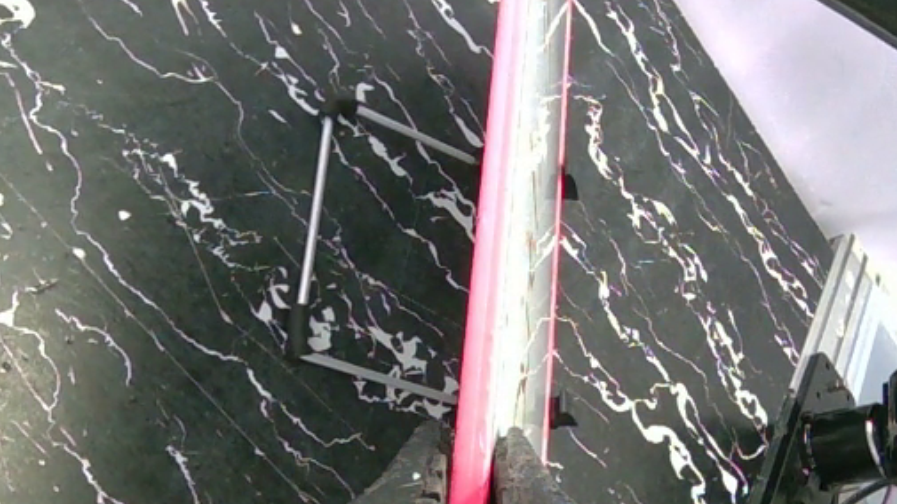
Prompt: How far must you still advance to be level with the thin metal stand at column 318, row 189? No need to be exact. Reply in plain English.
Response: Close to 22 cm.

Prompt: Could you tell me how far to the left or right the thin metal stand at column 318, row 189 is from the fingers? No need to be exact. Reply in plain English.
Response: My estimate is 8 cm left.

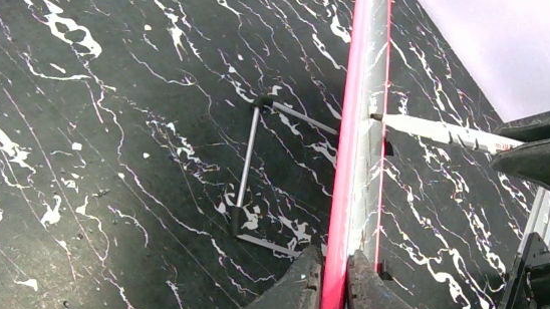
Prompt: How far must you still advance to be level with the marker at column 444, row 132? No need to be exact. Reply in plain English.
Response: Close to 9 cm.

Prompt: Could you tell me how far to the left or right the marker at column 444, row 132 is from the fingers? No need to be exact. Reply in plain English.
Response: My estimate is 6 cm right.

